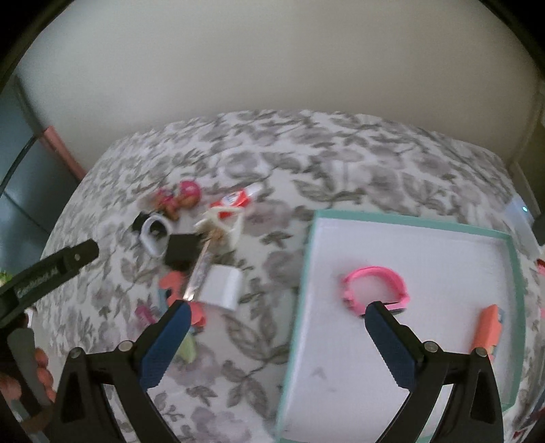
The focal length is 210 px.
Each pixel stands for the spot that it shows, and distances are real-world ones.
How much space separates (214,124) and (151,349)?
48.0cm

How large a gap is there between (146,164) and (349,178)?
43.7 cm

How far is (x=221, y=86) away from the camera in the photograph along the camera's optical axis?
15.90 inches

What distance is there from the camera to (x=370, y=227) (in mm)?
216

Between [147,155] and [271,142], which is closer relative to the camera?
[271,142]

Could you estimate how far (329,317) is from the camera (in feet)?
0.61

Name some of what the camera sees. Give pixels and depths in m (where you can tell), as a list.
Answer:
- white box [221,286]: 0.198 m
- bed cover [340,164]: 0.267 m
- teal-rimmed tray [401,222]: 0.199 m
- black block [182,250]: 0.226 m
- white ring [155,237]
- pink watch [377,286]: 0.191 m

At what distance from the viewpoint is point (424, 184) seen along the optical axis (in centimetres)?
23.0

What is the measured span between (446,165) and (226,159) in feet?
1.25

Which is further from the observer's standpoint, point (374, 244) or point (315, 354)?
point (374, 244)

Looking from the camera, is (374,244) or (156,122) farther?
(156,122)

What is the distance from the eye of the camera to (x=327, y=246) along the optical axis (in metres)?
0.22

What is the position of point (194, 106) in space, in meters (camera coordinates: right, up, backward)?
(-0.227, 0.371, -0.462)

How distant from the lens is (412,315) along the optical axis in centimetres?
16.9

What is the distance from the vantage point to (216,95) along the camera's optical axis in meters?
0.43

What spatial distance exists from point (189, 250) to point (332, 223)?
0.16 metres

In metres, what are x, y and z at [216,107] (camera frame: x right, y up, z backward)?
(-0.159, 0.350, -0.455)

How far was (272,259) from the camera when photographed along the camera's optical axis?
0.760 feet
